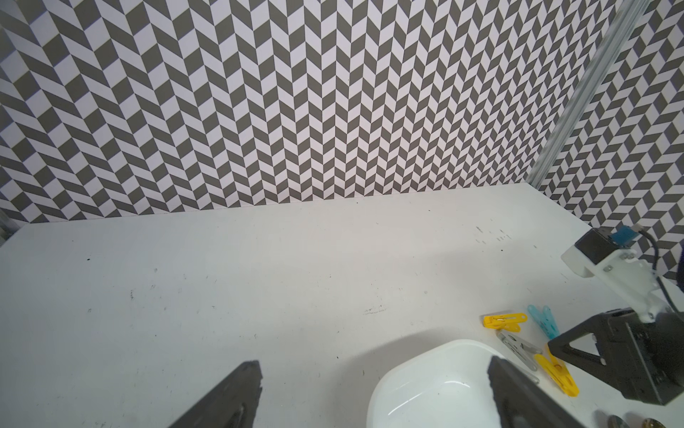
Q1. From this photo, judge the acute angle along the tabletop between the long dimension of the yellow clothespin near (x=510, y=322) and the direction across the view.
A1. 2°

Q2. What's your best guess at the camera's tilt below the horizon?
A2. 36°

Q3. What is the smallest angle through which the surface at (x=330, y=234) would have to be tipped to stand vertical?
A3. 90°

